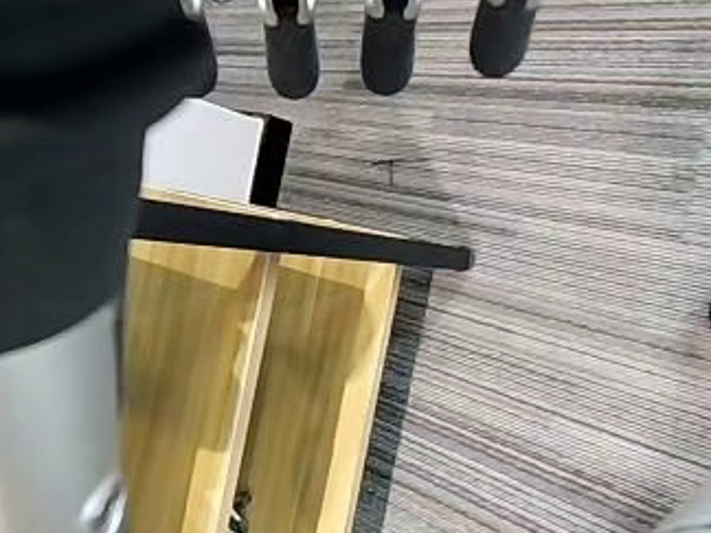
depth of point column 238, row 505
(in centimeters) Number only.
73.9

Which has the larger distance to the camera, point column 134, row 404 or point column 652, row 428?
point column 652, row 428

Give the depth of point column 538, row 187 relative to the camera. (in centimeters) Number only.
71.3

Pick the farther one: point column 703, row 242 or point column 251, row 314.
point column 703, row 242

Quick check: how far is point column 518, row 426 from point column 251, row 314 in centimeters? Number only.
33.2

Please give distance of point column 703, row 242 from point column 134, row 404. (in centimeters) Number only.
49.9

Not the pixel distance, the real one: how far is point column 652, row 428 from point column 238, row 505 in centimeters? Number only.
40.3

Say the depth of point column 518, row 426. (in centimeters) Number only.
71.4

